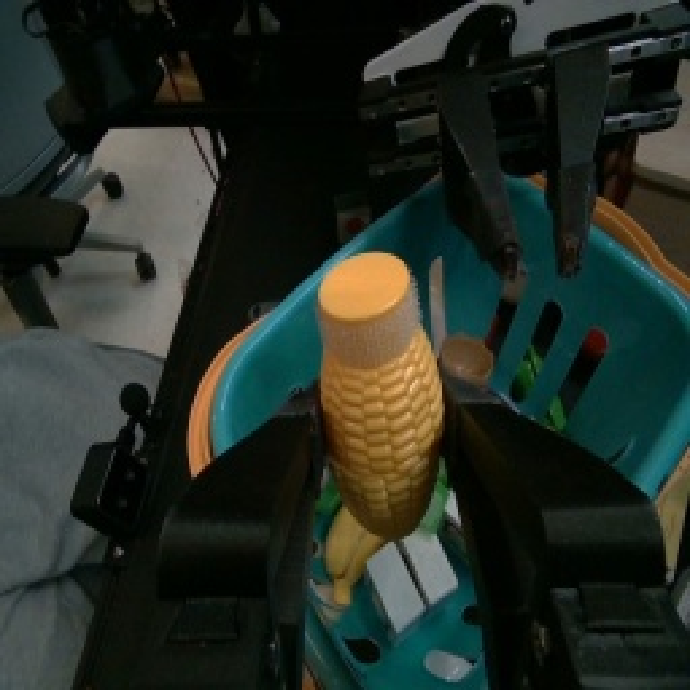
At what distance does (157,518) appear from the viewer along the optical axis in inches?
13.50

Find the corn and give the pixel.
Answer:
[375,405]

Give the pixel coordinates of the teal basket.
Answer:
(607,297)
